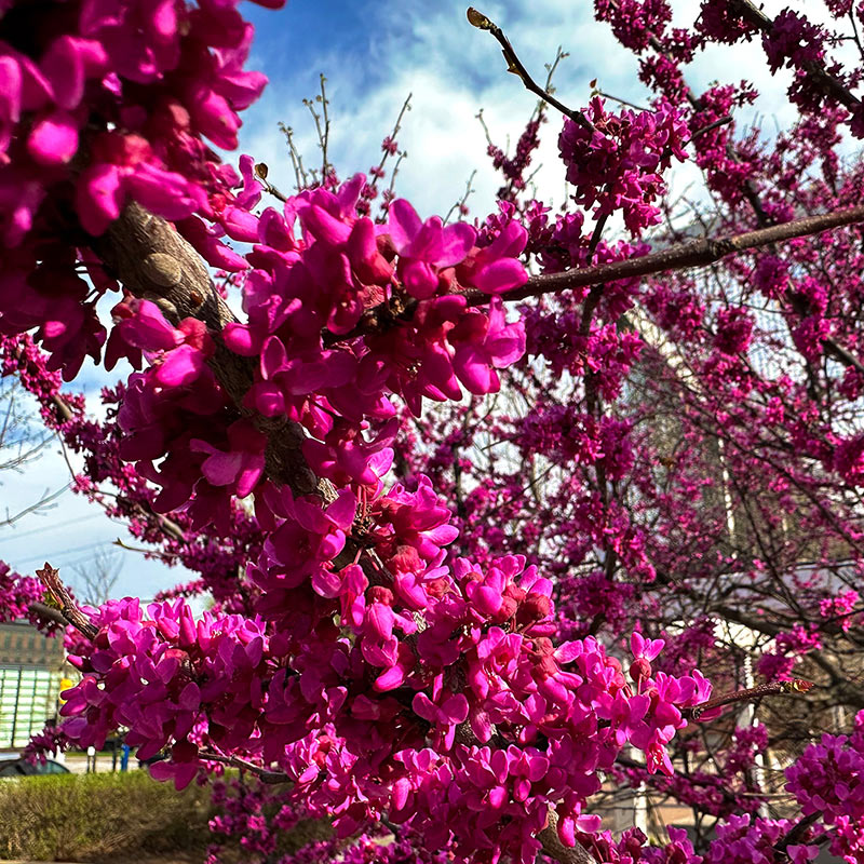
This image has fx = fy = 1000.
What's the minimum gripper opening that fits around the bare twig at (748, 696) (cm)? 0.4 cm
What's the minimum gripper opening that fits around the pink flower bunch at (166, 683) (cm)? 5.5 cm
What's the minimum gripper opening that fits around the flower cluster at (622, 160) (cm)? 5.0 cm
